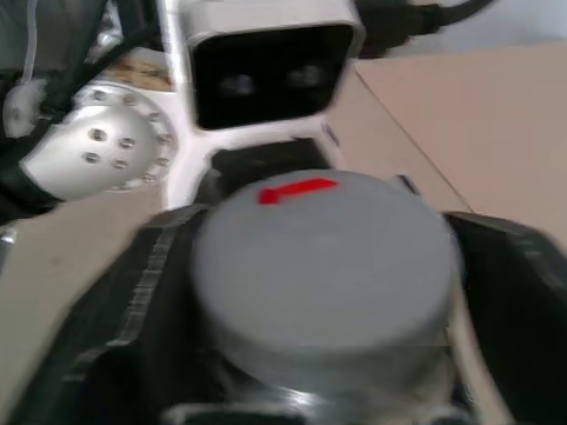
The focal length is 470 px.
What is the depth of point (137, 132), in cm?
19.6
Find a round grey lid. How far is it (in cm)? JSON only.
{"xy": [324, 279], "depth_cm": 7.3}
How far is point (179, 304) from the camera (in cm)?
7.1
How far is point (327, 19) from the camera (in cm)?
10.6
